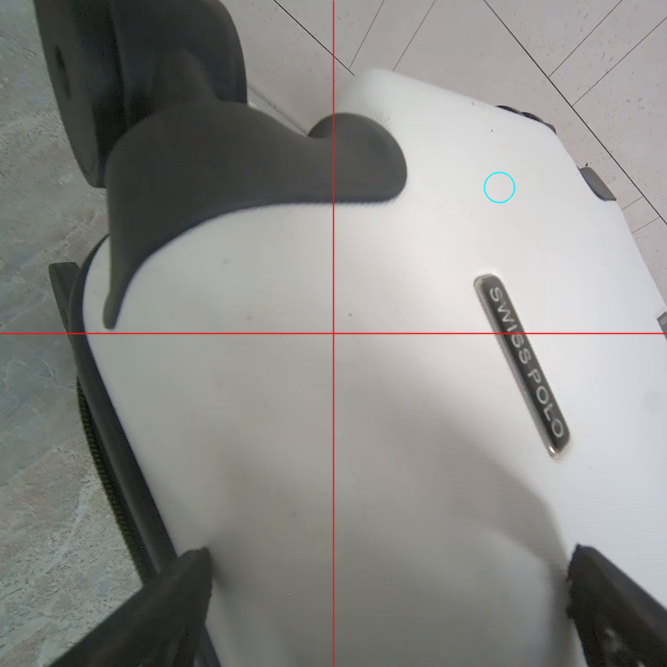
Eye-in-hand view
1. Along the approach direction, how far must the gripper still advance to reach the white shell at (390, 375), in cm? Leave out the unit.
2.3
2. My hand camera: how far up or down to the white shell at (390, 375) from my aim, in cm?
3.9 up
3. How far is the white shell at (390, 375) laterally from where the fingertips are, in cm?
0.2 to the right
